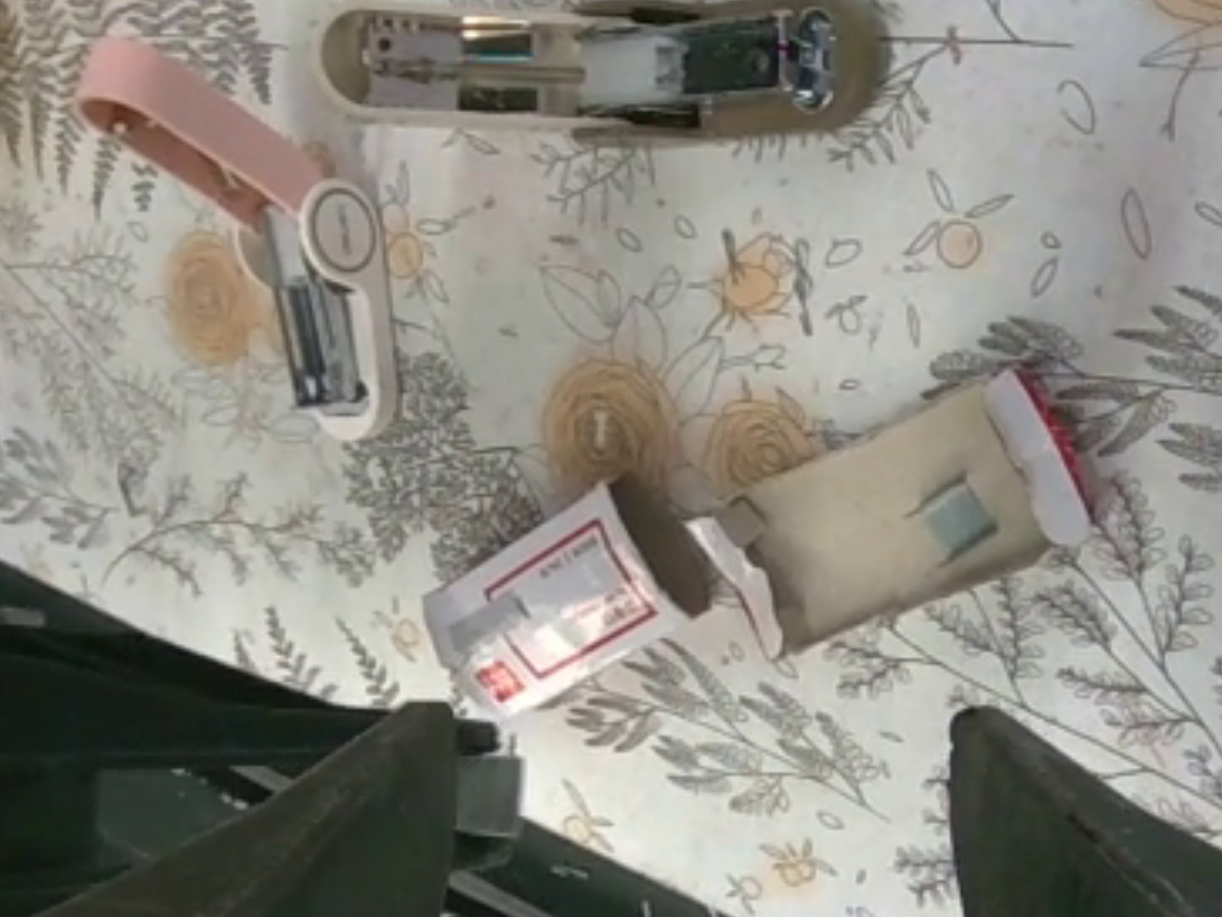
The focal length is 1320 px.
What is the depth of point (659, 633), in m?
0.30
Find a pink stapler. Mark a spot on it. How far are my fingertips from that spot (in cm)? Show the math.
Where the fingertips would meet: pixel (700, 727), depth ≈ 14.9 cm
Pink stapler: pixel (303, 226), depth ≈ 32.1 cm
Forward = object depth - fingertip depth = 32.1 - 14.9 = 17.2 cm
Right of the fingertips ≈ -9.8 cm
Down from the fingertips ≈ -10.1 cm
Total distance = √(forward² + right² + down²) = √(17.2² + (-9.8)² + (-10.1)²) = 22.2 cm
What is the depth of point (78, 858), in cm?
19.7
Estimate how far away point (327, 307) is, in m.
0.34
